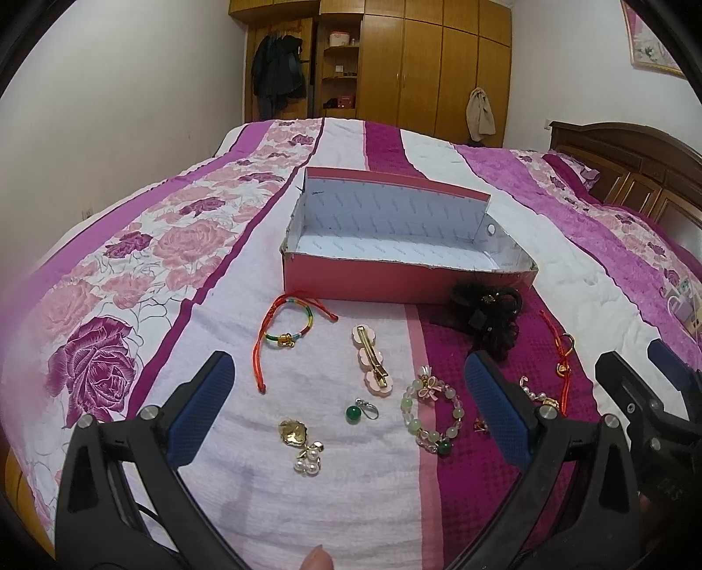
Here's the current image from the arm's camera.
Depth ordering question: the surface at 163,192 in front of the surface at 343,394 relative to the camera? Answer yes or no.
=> No
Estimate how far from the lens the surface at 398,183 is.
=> 13.4 in
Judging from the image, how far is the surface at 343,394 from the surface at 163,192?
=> 24.9 in
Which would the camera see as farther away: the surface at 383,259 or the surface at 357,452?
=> The surface at 383,259
